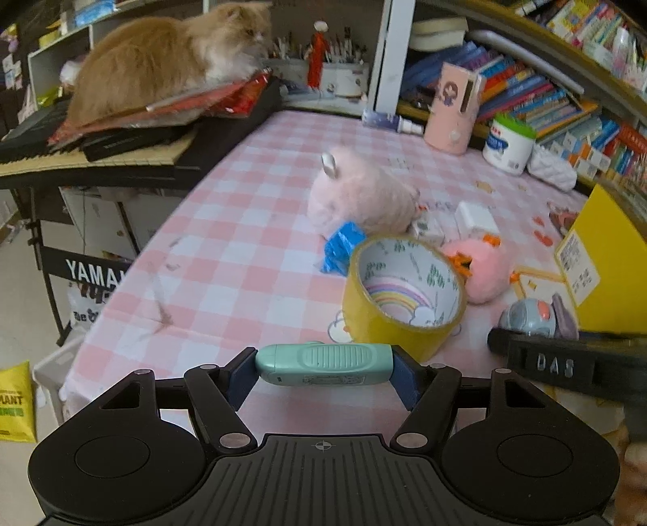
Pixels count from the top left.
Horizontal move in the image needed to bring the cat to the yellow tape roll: right.
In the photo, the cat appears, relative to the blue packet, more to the left.
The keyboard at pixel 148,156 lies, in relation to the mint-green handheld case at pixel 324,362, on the left side of it in the image.
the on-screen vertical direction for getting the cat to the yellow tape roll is down
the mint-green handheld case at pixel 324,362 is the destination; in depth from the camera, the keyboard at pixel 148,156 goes closer
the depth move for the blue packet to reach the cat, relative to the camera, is farther
